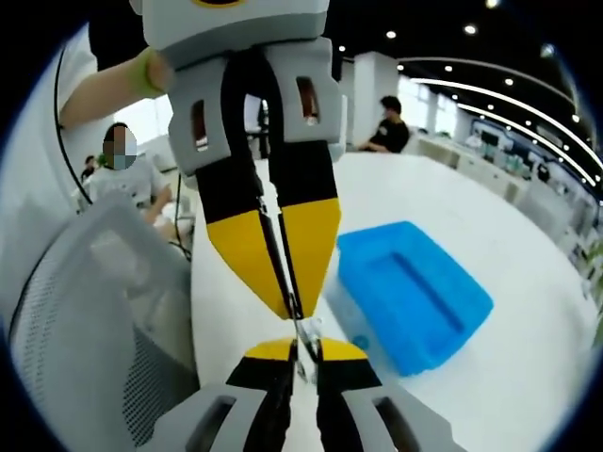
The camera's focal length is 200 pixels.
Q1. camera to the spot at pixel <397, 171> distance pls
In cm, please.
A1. about 63.7 cm

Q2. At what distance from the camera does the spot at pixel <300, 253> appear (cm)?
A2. about 7.5 cm

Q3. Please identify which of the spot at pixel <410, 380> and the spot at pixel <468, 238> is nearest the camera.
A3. the spot at pixel <410, 380>

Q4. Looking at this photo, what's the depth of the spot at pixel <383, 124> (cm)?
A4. about 162.0 cm

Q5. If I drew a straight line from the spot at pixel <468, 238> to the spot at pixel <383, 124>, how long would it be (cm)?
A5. about 178.9 cm

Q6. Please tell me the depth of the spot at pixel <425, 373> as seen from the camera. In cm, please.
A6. about 13.8 cm

